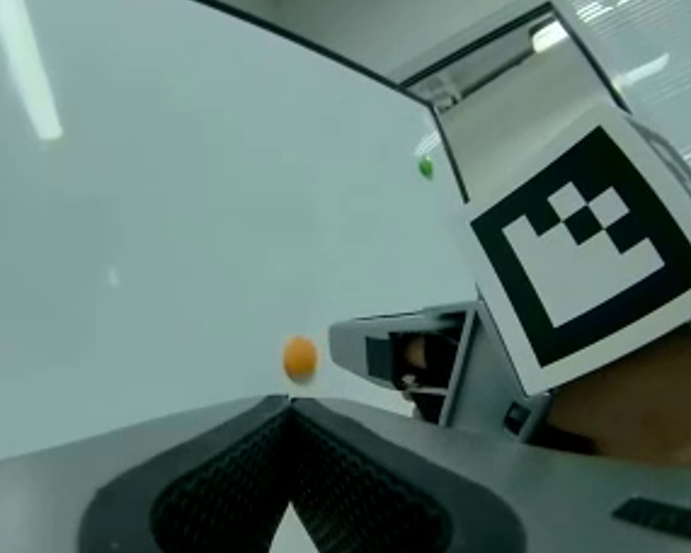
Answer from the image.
the point at column 544, row 331 depth estimate: 10.2 cm
depth of the point at column 389, row 76: 143.6 cm
viewer distance to the point at column 323, row 260: 32.9 cm
